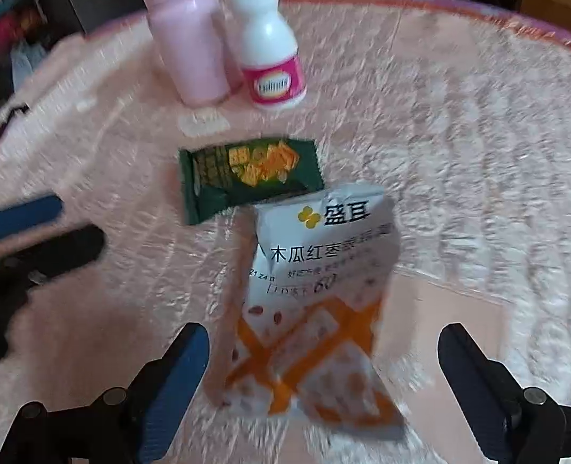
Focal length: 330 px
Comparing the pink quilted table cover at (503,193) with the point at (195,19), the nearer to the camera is the pink quilted table cover at (503,193).
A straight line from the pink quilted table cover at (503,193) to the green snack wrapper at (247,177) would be 15.9 cm long.
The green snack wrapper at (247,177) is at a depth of 18.6 cm.
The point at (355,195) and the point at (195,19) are 20.0 cm apart.
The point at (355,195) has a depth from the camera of 16.9 cm.
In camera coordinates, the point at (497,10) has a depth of 34.2 cm.
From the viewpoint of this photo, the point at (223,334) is 16.5 cm away.
